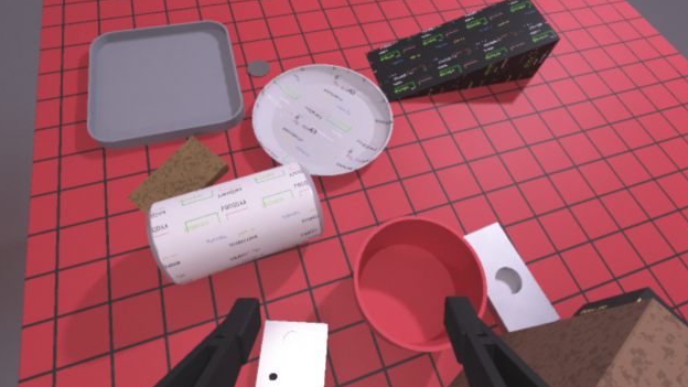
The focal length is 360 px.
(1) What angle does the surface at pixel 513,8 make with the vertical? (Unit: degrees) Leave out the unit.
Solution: 73
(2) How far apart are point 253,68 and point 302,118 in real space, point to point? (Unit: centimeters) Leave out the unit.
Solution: 9.1
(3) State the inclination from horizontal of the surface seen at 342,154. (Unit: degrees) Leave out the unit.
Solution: 0
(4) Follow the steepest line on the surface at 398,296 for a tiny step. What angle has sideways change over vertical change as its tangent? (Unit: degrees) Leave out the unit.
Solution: 90
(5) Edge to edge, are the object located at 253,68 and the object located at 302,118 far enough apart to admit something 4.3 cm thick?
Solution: No
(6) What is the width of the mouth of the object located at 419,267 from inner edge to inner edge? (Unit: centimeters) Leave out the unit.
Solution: 9.4
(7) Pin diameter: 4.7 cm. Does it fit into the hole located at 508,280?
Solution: No
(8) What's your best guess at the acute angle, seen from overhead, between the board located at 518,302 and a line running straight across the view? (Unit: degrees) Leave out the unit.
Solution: 67
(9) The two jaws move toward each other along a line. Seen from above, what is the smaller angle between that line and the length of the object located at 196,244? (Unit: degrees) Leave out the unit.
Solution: 22
